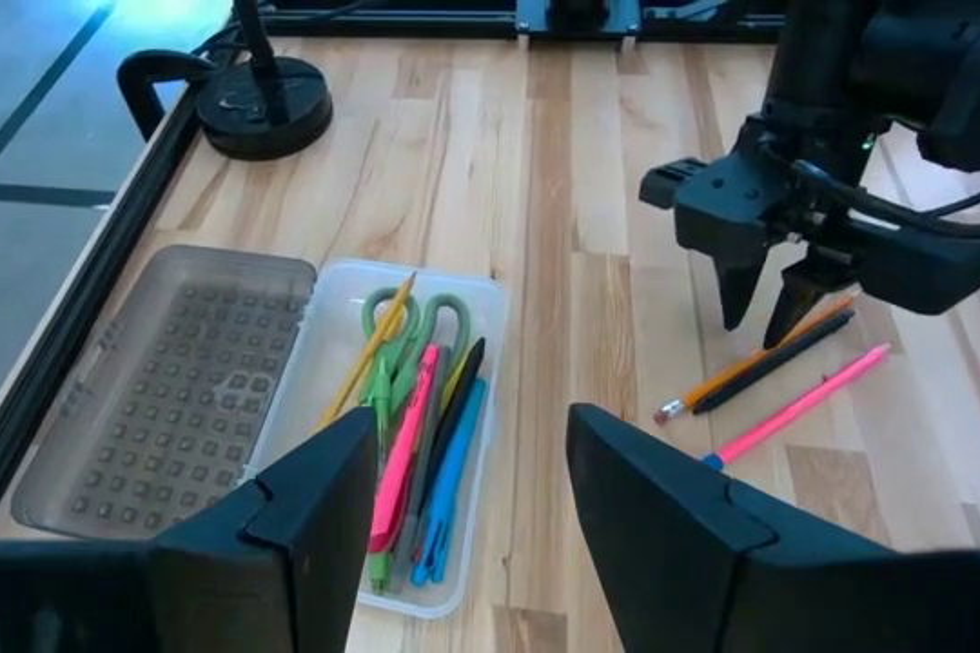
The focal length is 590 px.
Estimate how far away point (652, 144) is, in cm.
52.4
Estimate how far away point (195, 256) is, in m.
0.467
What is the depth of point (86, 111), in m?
2.044
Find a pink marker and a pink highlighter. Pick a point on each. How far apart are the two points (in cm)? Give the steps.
Pink marker: at (734, 450), depth: about 35.9 cm
Pink highlighter: at (394, 479), depth: about 33.1 cm
Offset in the image plane: about 20.7 cm
Depth offset = 35.9 - 33.1 = 2.8 cm
Distance = sqrt(offset in the image plane^2 + depth offset^2) = sqrt(20.7^2 + 2.8^2) = 20.9 cm
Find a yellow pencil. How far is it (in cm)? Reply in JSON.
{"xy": [394, 311], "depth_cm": 40.4}
